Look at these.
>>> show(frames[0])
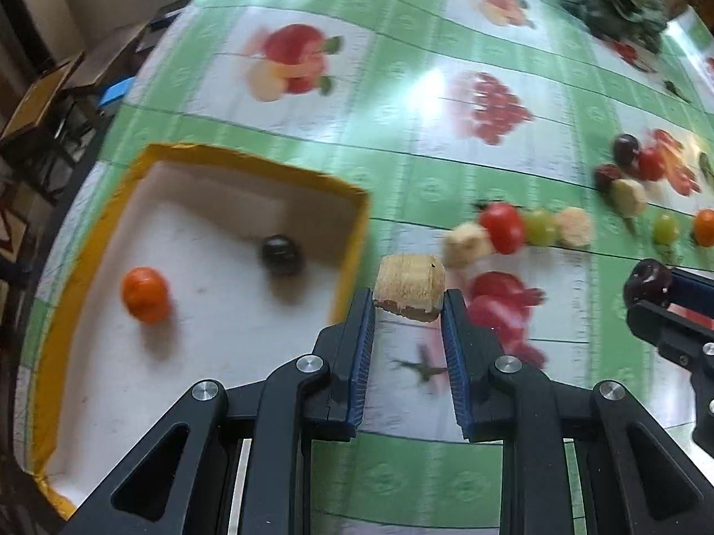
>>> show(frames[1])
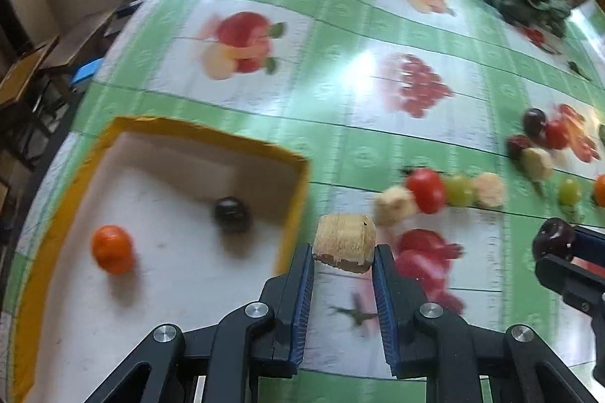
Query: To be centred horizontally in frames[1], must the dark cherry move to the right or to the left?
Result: left
